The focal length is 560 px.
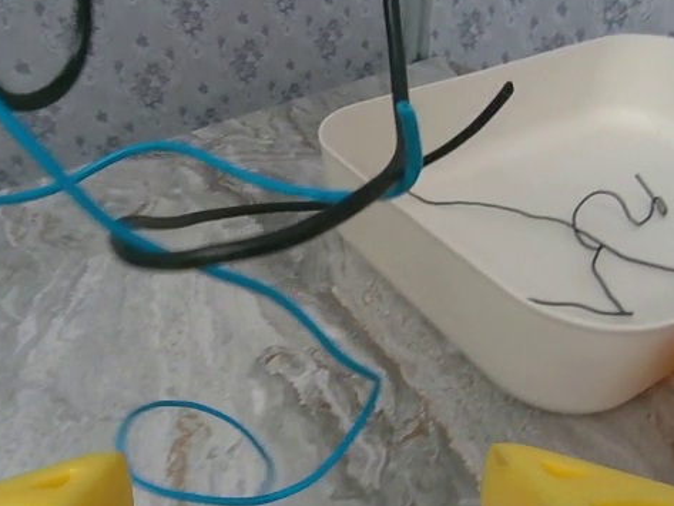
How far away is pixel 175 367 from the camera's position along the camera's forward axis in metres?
0.31

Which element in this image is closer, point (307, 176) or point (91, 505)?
point (91, 505)

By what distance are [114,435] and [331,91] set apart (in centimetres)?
45.5

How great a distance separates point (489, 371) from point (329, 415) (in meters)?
0.09

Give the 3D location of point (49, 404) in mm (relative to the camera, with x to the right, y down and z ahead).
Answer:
(-157, 82, 291)

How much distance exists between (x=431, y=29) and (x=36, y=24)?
471 mm

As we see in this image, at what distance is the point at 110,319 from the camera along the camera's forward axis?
1.123 feet

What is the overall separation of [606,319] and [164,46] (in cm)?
47.6

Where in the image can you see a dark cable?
[275,240]

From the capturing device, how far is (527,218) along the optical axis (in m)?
0.42

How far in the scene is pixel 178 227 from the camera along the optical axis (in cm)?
42.0

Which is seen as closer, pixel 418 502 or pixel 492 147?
pixel 418 502

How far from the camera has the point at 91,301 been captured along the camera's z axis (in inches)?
14.00

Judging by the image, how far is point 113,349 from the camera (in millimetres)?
323

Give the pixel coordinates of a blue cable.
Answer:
(207, 456)

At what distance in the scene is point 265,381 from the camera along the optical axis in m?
0.31

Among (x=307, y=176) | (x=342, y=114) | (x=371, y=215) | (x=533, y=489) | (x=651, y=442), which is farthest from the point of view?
(x=307, y=176)

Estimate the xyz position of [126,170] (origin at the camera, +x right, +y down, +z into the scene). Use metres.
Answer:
(-0.191, -0.075, 0.492)

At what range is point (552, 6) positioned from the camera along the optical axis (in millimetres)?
590
